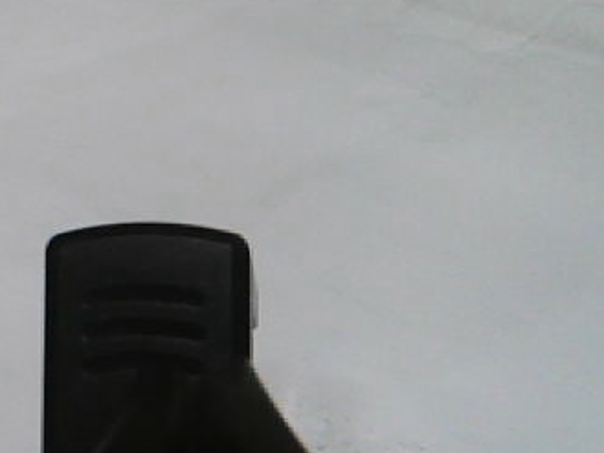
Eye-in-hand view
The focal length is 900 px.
viewer distance to the stapler located at (151, 349) - 5.7 in.
viewer distance to the spot at (122, 294) - 5.8 in.
viewer distance to the spot at (478, 63) - 10.3 in.
viewer distance to the spot at (180, 305) - 5.8 in.
viewer distance to the spot at (500, 391) - 8.7 in.
viewer distance to the spot at (423, 230) - 9.4 in.
range to the spot at (235, 272) - 5.8 in.
the spot at (173, 165) range from camera - 9.7 in.
